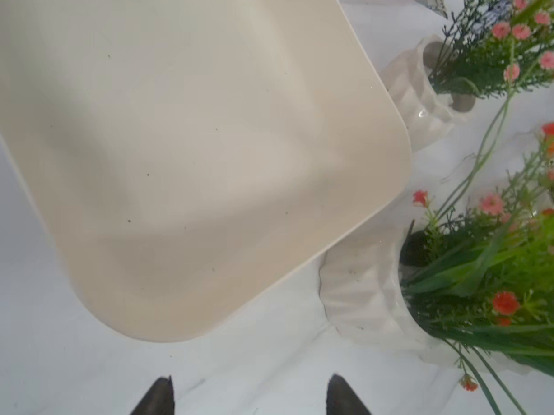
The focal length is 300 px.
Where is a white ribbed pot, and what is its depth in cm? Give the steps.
Location: (432, 112)
Edges: (403, 52), (448, 132)
Apparent size = sqrt((448 - 403)^2 + (132 - 52)^2) = 92 px
Actual size ≈ 8.2 cm
Distance = focal length * actual size / apparent size = 300 * 8.2 / 92 = 26.7 cm
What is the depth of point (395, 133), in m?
0.247
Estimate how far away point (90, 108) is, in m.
0.225
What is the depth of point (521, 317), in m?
0.141
